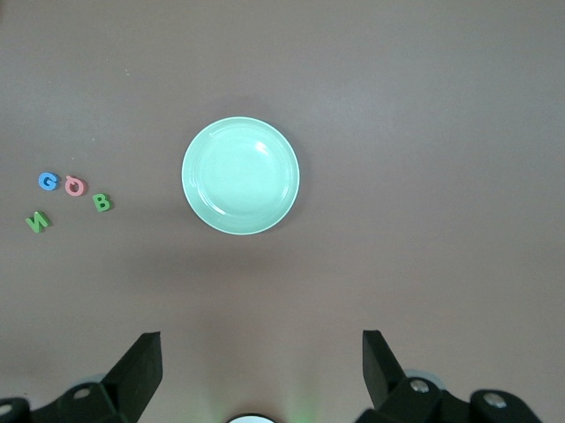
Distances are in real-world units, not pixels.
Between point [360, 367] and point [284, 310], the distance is 189 mm.
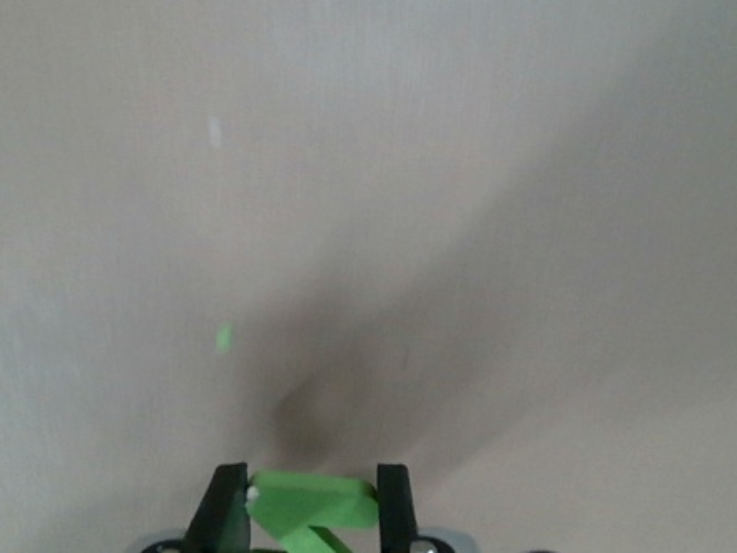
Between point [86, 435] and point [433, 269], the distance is 103 mm.
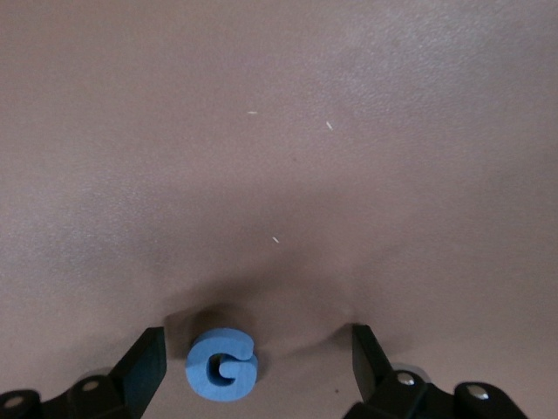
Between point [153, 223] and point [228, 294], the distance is 45 mm.
